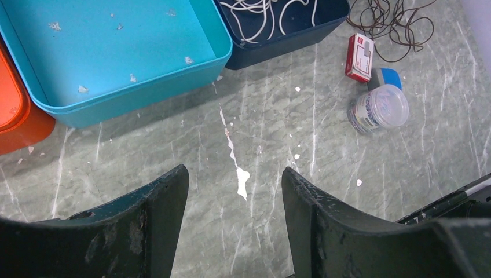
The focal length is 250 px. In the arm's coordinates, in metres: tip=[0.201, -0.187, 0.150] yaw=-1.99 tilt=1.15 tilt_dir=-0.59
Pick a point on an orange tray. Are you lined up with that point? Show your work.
Orange tray: at (26, 124)
Where the gripper would land, going straight down: (192, 182)
Error right in the image ~ -0.144 m
Error up in the image ~ 0.039 m
Image right, in the arm's axes = (cos(yaw), sin(yaw)) = (cos(-1.99), sin(-1.99)) = (-0.407, -0.913)
Image up, in the arm's axes = (-sin(yaw), cos(yaw)) = (0.913, -0.407)
Move = error right * image right + error up * image up = -0.144 * (-0.407, -0.913) + 0.039 * (0.913, -0.407) = (0.094, 0.116) m
Target = tip + move = (0.201, -0.187) + (0.094, 0.116) = (0.295, -0.071) m
Length of the move = sqrt(0.094**2 + 0.116**2) = 0.149 m
Lined up (within 0.02 m)? 0.149 >= 0.02, so no
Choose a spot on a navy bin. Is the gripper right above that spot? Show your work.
Navy bin: at (304, 35)
Where the gripper would land, going straight down: (192, 182)
Error right in the image ~ 0.116 m
Error up in the image ~ 0.182 m
Image right, in the arm's axes = (cos(yaw), sin(yaw)) = (cos(-1.99), sin(-1.99)) = (-0.407, -0.913)
Image up, in the arm's axes = (-sin(yaw), cos(yaw)) = (0.913, -0.407)
Move = error right * image right + error up * image up = 0.116 * (-0.407, -0.913) + 0.182 * (0.913, -0.407) = (0.119, -0.180) m
Target = tip + move = (0.201, -0.187) + (0.119, -0.180) = (0.320, -0.367) m
Length of the move = sqrt(0.119**2 + (-0.180)**2) = 0.216 m
Lined up (within 0.02 m)? 0.216 >= 0.02, so no
